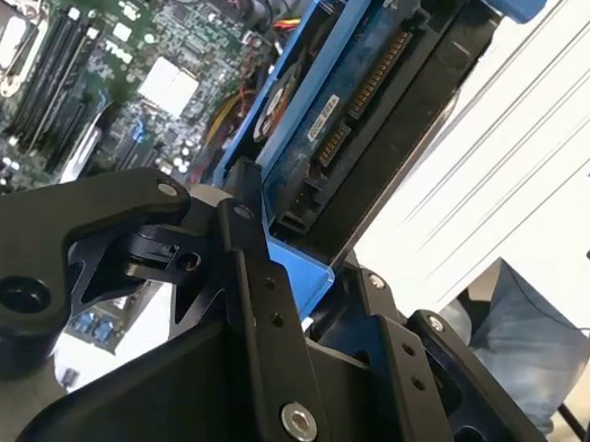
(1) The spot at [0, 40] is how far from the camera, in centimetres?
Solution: ~41.0 centimetres
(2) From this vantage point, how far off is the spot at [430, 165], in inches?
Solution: ~21.2 inches
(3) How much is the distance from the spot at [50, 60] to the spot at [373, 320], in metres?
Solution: ~0.446 metres
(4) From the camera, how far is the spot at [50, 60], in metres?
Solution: ~0.422 metres
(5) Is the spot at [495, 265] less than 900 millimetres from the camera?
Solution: no
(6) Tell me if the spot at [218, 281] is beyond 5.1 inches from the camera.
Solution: no
